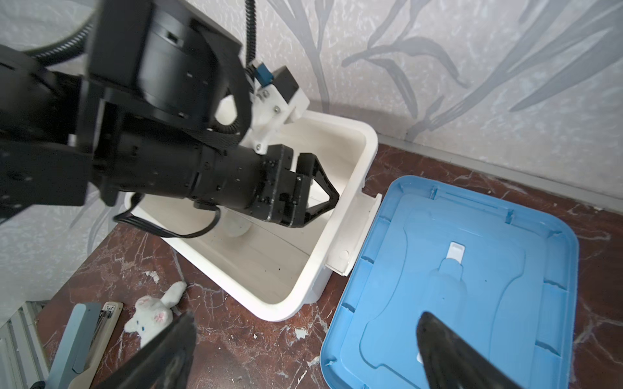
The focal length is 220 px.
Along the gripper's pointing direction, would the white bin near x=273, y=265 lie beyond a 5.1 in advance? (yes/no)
yes
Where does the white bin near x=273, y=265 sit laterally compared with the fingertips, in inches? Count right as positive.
-2.0
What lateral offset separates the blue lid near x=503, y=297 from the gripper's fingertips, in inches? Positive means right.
10.6
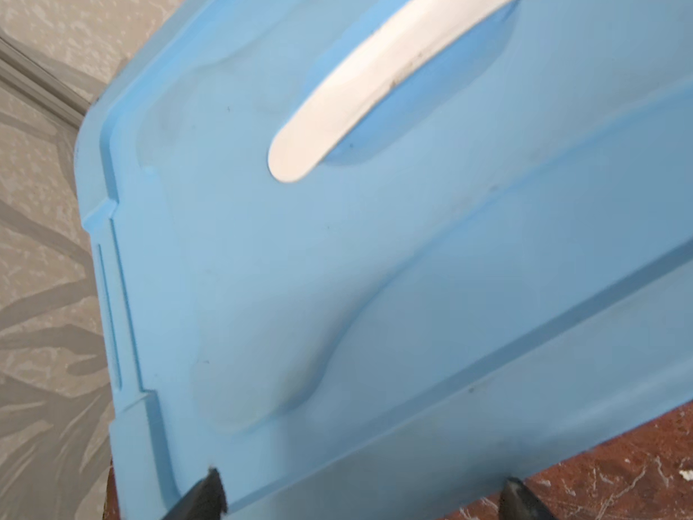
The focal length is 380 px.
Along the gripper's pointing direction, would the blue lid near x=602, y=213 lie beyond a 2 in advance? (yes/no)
no
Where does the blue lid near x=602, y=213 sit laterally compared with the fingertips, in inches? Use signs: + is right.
2.5
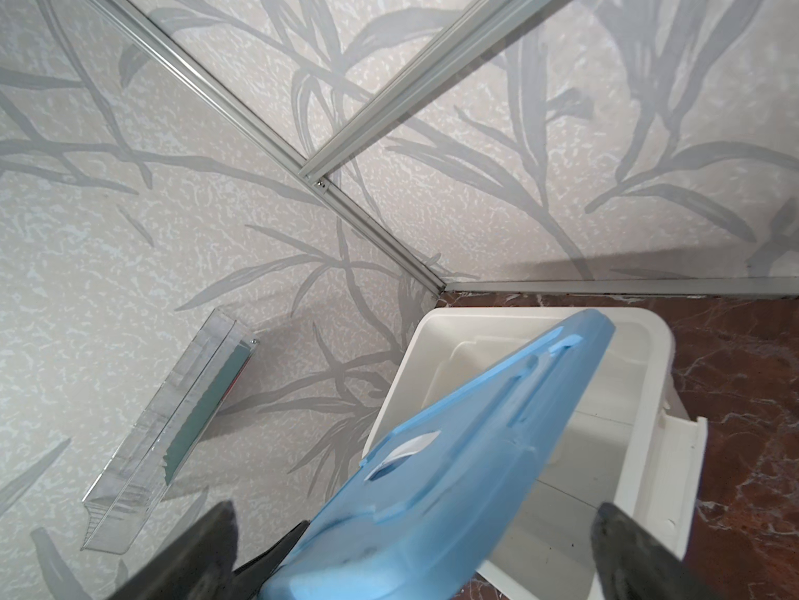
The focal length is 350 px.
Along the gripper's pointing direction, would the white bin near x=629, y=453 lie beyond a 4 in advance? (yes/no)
yes
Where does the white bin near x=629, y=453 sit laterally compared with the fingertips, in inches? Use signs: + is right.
6.3
